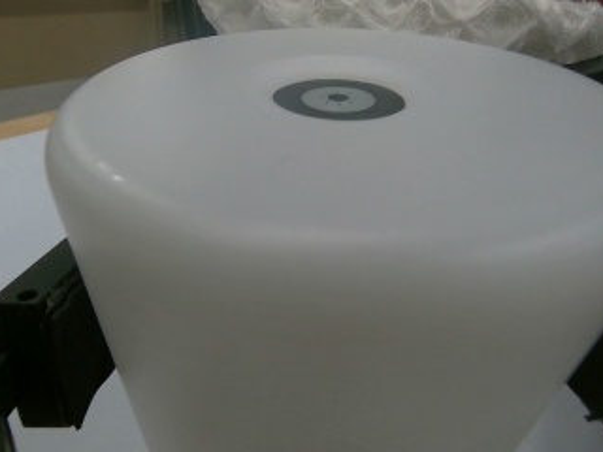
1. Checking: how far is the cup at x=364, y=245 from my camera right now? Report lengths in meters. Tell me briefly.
Along the camera's viewing axis, the cup at x=364, y=245 is 0.042 meters out.
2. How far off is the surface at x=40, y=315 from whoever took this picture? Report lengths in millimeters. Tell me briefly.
The depth of the surface at x=40, y=315 is 63 millimeters.
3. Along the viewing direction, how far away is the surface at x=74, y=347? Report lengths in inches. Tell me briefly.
Relative to the camera, the surface at x=74, y=347 sits at a depth of 2.7 inches.
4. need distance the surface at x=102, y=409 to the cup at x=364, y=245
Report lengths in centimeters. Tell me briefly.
Between the surface at x=102, y=409 and the cup at x=364, y=245, the distance is 17.6 centimeters.
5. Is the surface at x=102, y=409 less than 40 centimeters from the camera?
Yes.
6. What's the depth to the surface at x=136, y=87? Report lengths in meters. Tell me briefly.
The z-distance from the camera to the surface at x=136, y=87 is 0.063 meters.
